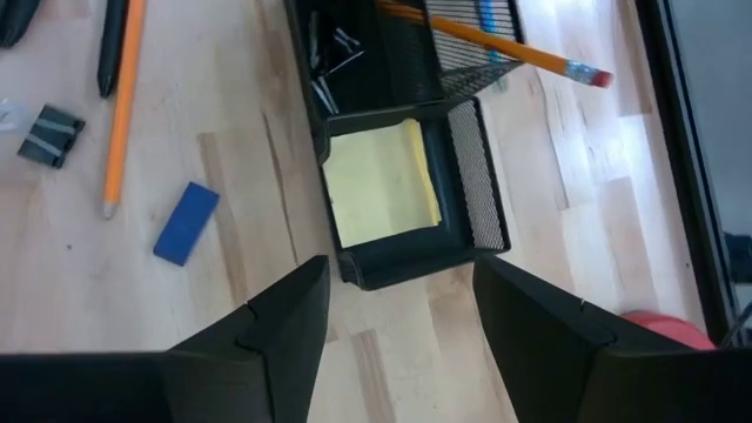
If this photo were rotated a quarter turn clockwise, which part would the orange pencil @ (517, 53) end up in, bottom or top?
bottom

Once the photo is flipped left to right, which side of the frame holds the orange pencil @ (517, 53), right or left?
left

